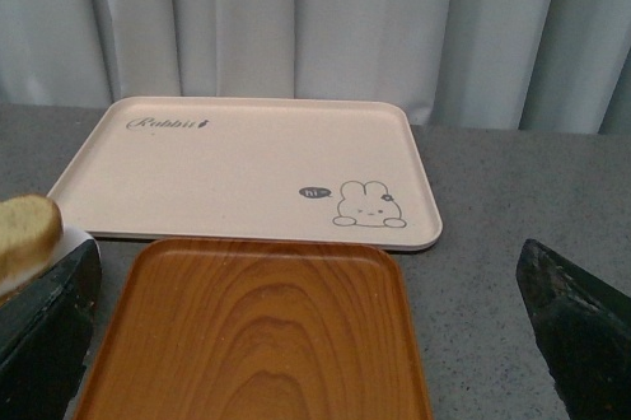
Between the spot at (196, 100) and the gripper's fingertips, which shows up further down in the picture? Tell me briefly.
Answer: In the picture, the gripper's fingertips appear further down.
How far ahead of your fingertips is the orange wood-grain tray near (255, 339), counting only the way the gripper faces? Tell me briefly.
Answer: Approximately 16.9 cm.
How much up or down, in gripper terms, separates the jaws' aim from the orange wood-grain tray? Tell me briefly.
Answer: 24.0 cm down in the wrist view.
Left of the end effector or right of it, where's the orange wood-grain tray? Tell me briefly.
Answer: Looks like left.
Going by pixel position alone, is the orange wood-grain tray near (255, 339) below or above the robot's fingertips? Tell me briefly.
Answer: In the image, the orange wood-grain tray near (255, 339) is below the robot's fingertips.
